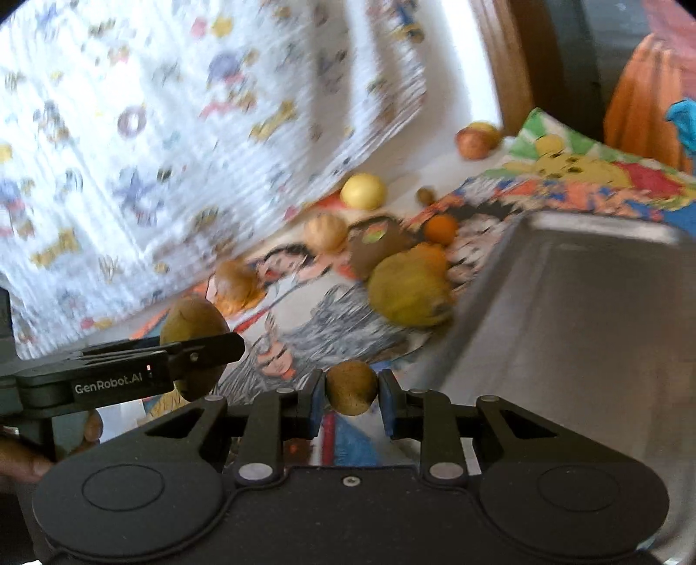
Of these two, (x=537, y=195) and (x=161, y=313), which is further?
(x=161, y=313)

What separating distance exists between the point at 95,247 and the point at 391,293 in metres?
0.329

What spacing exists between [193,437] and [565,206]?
38.9 cm

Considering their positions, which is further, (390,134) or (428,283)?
(390,134)

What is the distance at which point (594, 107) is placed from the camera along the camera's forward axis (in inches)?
18.86

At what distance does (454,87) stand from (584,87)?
1.092 feet

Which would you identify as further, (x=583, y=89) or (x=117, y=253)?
(x=583, y=89)

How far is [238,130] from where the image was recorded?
1.068 feet

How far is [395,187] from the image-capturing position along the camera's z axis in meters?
0.493

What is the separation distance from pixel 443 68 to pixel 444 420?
2.091ft

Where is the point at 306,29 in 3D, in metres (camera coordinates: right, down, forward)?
(-0.057, -0.348, 0.307)

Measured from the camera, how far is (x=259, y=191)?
0.372 m

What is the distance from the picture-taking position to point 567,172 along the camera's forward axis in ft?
1.266

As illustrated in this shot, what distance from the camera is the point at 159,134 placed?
0.276m

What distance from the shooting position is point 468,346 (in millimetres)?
213

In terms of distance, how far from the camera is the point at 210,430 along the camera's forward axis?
6.9 centimetres

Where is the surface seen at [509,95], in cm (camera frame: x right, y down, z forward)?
(29.6, -38.4, 46.8)
